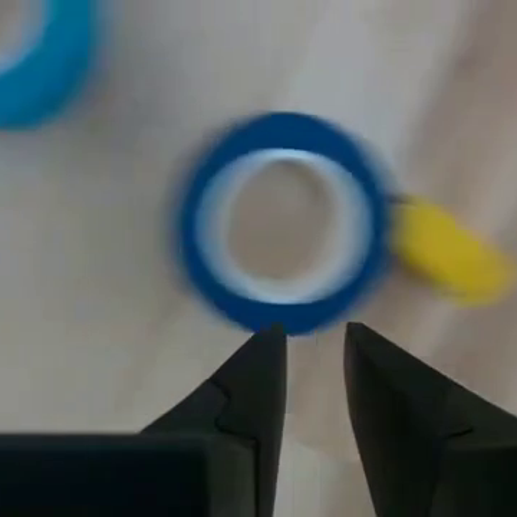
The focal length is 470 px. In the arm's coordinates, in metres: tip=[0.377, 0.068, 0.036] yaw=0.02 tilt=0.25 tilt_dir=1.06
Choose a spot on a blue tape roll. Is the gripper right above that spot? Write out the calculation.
Blue tape roll: at (282, 224)
Where the gripper would land: (296, 313)
Error right in the image ≈ -0.002 m
Error up in the image ≈ 0.023 m
Image right, in the arm's axes = (cos(yaw), sin(yaw)) = (cos(0.02), sin(0.02)) = (1.000, 0.020)
Image up, in the arm's axes = (-sin(yaw), cos(yaw)) = (-0.020, 1.000)
Move = error right * image right + error up * image up = -0.002 * (1.000, 0.020) + 0.023 * (-0.020, 1.000) = (-0.002, 0.023) m
New position = tip + move = (0.377, 0.068) + (-0.002, 0.023) = (0.375, 0.091) m
Distance to move = sqrt((-0.002)^2 + 0.023^2) = 0.023 m
Lined up (within 0.02 m)? 0.023 >= 0.02, so no
